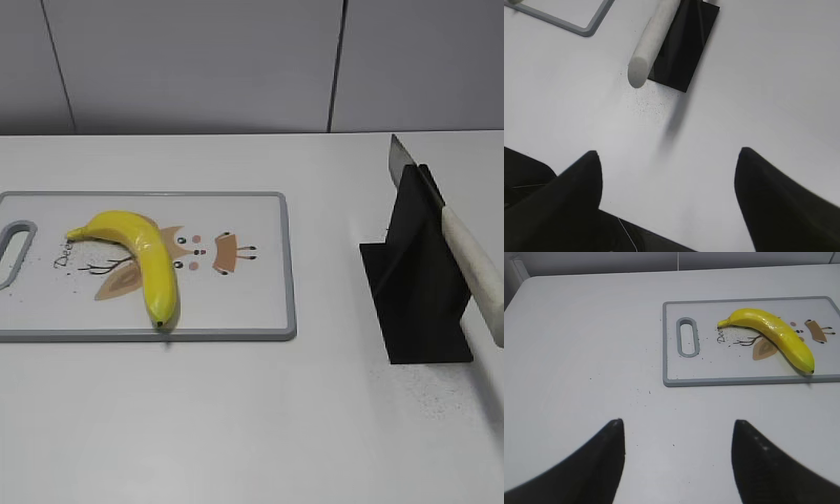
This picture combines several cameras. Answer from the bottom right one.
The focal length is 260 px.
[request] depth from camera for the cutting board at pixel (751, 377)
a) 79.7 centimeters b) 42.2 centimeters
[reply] b
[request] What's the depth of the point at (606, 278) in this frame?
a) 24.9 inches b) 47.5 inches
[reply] a
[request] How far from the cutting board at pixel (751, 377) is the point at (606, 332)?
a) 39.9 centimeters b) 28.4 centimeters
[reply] b
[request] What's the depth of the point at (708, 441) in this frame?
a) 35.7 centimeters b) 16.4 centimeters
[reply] a
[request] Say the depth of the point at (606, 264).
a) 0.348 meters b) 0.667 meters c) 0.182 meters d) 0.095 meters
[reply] b
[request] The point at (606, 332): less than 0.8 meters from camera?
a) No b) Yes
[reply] b
